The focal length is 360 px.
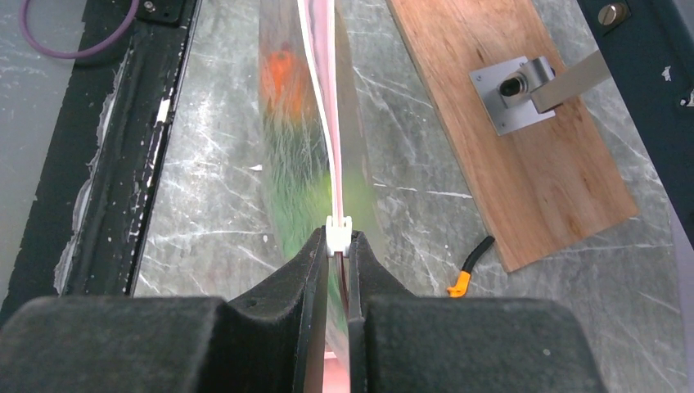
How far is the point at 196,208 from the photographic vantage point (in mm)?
422

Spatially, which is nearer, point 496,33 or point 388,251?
point 388,251

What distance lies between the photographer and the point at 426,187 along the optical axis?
18.52 inches

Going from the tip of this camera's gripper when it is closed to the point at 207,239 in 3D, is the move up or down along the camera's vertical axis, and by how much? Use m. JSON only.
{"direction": "down", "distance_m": 0.034}

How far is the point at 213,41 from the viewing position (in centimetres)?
47.1

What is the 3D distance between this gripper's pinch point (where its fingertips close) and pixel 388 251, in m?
0.304

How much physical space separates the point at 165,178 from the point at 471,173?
0.386 metres

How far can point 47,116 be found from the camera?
0.415 m

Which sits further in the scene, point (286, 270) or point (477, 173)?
point (477, 173)

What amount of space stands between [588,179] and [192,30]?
22.76 inches

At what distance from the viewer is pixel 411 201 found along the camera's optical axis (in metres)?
0.463

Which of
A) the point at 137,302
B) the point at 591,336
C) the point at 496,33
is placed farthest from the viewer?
the point at 496,33

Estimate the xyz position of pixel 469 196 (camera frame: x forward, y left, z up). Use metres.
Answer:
(0.477, -0.156, -0.002)

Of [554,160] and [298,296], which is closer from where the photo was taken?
[298,296]

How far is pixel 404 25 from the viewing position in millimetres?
506

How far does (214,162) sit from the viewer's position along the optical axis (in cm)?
43.7

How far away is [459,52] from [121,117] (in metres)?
0.456

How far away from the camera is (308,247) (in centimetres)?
12.2

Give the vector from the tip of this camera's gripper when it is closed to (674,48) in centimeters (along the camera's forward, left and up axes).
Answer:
(2.6, -16.6, 9.2)

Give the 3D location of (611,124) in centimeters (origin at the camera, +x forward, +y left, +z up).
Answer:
(53.7, -39.4, 10.7)

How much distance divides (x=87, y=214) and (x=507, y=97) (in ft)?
1.745

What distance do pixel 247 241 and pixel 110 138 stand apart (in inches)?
8.14

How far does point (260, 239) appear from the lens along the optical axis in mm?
425

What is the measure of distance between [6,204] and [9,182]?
0.083 ft

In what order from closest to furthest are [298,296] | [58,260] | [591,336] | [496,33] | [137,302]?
[137,302] → [298,296] → [58,260] → [591,336] → [496,33]

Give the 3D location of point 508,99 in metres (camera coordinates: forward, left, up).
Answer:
(0.477, -0.209, 0.129)

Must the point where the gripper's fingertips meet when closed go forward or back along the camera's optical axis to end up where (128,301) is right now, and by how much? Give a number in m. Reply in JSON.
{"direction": "back", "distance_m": 0.115}
